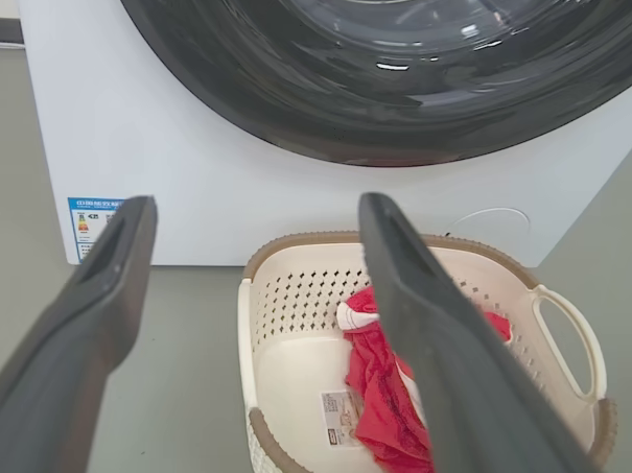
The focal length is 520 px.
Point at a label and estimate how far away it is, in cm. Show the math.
Location: (337, 403)
Edges: (337, 392), (345, 446)
Apparent size = √((345 - 337)² + (446 - 392)²) = 55 px
True size ≈ 5.4 cm
Depth = focal length · true size / apparent size = 520 · 5.4 / 55 = 51.1 cm
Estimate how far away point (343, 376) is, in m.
0.581
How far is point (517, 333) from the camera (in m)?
0.524
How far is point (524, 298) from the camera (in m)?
0.530
